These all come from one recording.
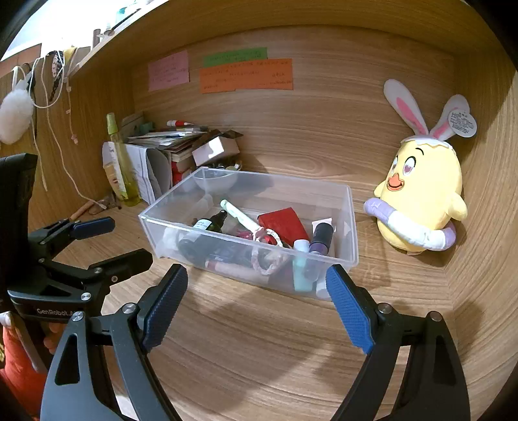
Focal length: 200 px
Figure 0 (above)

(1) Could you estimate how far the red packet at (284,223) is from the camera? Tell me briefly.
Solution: The red packet at (284,223) sits about 28.5 centimetres away.
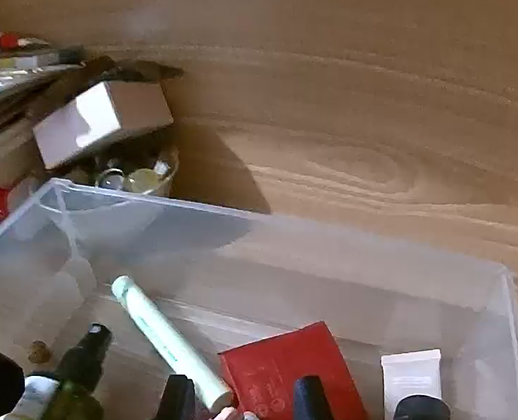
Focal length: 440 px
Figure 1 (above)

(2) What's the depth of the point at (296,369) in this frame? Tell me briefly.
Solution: It's 19.2 centimetres away.
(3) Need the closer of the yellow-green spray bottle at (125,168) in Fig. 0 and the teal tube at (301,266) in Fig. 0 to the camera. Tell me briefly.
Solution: the teal tube
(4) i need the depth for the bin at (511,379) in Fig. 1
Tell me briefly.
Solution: About 14.1 centimetres.
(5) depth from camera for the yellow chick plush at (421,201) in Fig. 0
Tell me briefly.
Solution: Approximately 18.6 centimetres.
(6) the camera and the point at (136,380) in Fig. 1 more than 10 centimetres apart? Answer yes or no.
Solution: Yes.
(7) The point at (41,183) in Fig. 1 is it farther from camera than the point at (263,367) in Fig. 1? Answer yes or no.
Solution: Yes.
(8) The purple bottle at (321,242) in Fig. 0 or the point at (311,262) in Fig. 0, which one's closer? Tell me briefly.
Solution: I'd say the point at (311,262) in Fig. 0.
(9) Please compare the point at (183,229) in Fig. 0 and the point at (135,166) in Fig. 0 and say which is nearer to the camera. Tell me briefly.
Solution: The point at (183,229) in Fig. 0, it seems.
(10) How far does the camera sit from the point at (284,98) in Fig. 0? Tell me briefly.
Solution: Close to 32.7 centimetres.
